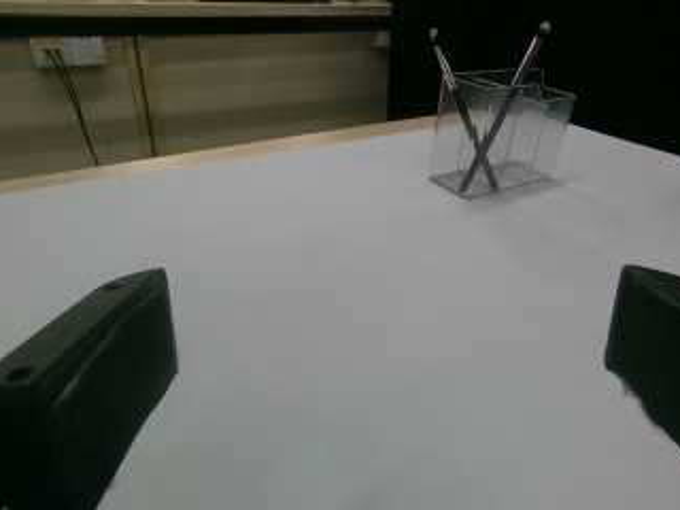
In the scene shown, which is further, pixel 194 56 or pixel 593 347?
pixel 194 56

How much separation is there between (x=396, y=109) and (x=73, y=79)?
37.35 inches

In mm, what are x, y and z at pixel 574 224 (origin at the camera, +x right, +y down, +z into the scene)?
(201, -26, 392)

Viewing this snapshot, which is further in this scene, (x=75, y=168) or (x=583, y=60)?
(x=75, y=168)

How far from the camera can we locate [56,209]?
36.9 centimetres

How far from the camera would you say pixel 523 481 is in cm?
18.7

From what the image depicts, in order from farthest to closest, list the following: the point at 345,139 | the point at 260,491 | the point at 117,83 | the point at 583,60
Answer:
the point at 117,83 > the point at 583,60 > the point at 345,139 > the point at 260,491

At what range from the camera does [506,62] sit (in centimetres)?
121.9

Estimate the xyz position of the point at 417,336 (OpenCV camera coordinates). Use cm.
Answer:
(4.4, 4.6, 26.0)

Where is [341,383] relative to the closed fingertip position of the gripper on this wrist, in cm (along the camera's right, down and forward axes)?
(-1.0, 5.6, 11.5)

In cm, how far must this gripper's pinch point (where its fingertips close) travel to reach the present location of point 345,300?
17.5

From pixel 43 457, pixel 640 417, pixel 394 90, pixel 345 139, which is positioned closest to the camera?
pixel 43 457

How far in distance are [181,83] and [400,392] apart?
57.43 inches

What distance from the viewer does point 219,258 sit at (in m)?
0.321

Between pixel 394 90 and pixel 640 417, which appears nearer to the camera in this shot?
pixel 640 417

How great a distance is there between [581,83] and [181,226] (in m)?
1.012

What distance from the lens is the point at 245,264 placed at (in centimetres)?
31.6

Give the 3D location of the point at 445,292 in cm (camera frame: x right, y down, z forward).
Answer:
(6.8, 2.4, 29.9)

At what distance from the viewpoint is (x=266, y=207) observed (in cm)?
39.3

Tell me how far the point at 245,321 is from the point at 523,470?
16.0 cm

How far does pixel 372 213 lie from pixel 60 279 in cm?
23.4

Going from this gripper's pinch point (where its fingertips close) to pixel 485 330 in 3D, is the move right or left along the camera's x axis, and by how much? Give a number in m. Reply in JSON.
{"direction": "right", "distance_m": 0.074}

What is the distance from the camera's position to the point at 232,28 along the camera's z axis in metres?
1.092

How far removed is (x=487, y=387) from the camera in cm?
23.1

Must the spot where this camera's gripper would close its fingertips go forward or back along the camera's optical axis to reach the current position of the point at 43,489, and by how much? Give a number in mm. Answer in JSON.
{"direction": "back", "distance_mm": 55}

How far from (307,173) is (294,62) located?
1306 millimetres

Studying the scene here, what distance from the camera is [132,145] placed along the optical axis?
144.9 centimetres
